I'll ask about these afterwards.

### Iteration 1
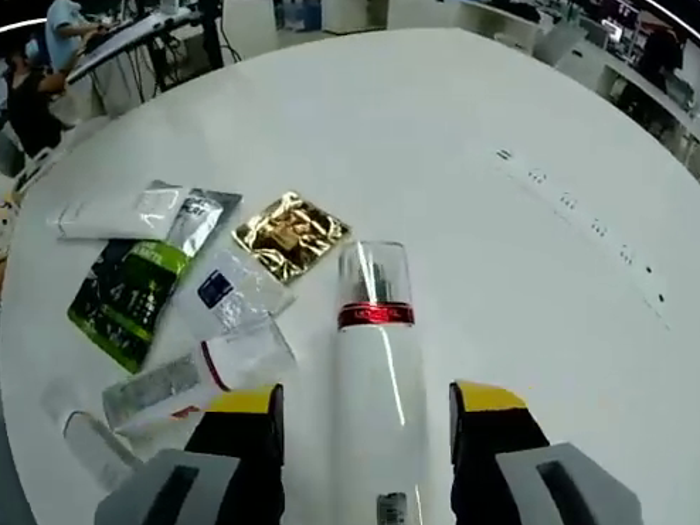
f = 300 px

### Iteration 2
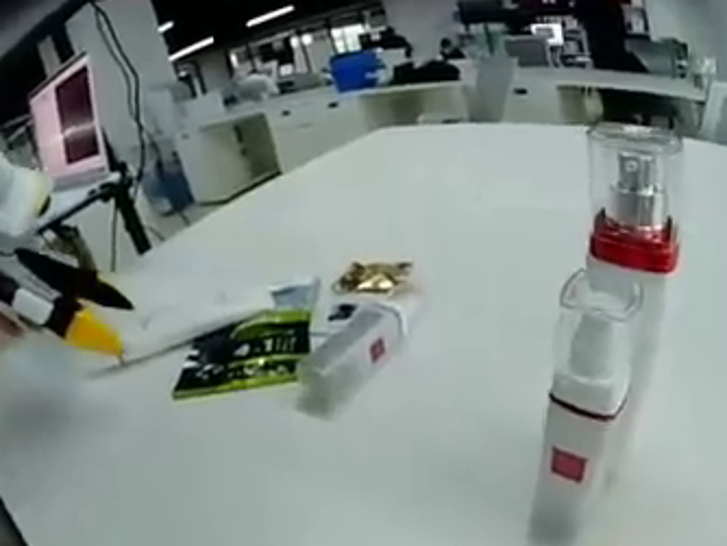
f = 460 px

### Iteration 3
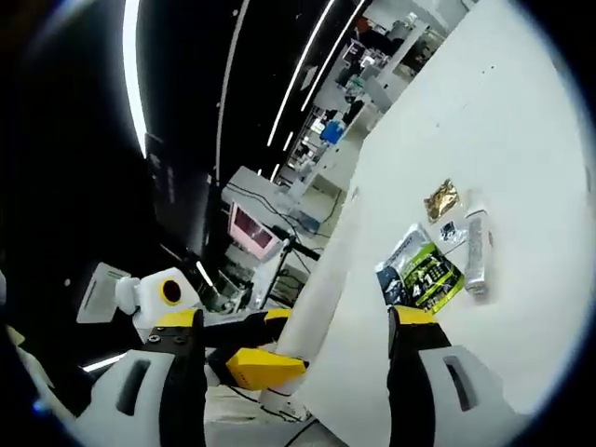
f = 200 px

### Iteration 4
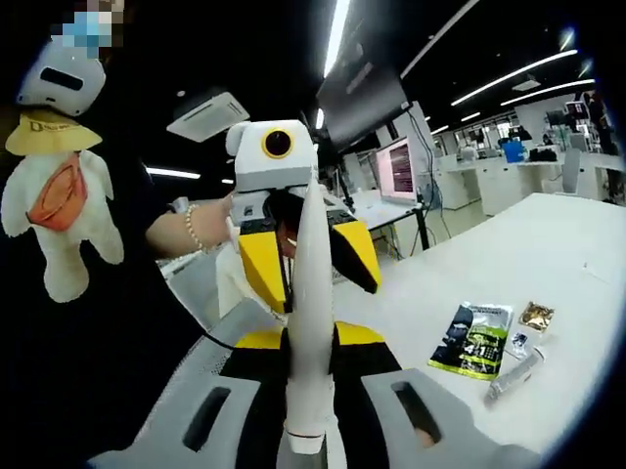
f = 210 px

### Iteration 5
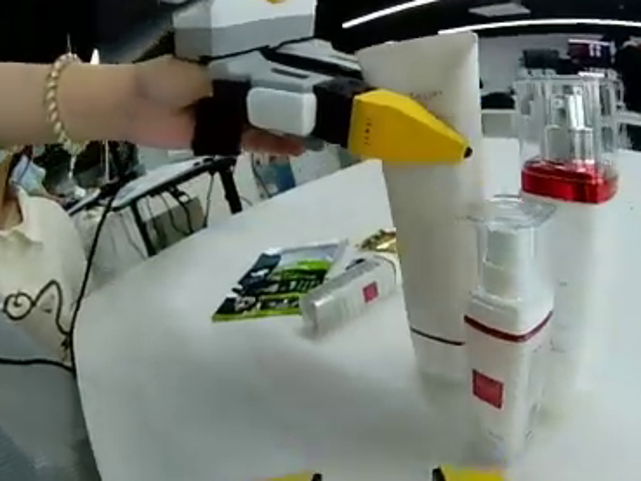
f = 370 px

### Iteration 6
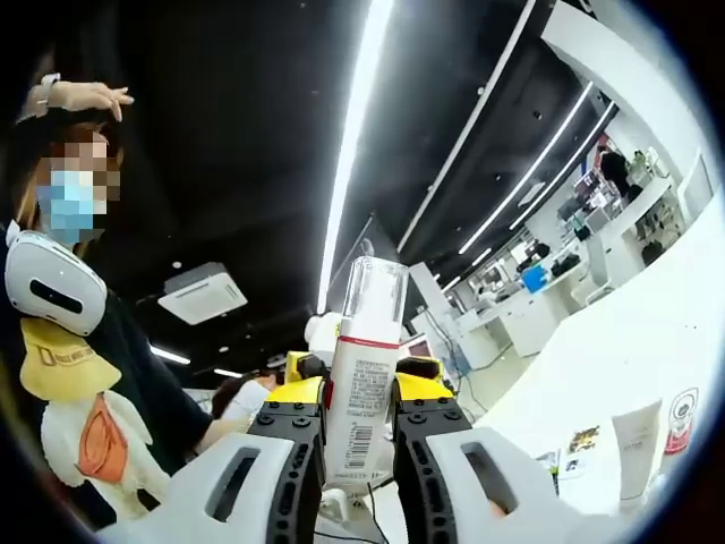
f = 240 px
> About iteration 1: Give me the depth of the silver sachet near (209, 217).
Roughly 22 cm from the viewpoint.
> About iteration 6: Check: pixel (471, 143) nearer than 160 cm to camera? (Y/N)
N.
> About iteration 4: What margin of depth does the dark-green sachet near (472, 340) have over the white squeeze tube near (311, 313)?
The gap is 13 cm.
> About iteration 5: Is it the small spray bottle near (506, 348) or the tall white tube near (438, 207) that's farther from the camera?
My answer is the tall white tube.
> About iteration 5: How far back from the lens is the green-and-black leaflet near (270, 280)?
Around 40 cm.
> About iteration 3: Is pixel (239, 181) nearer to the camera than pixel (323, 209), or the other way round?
Pixel (323, 209) is closer to the camera.
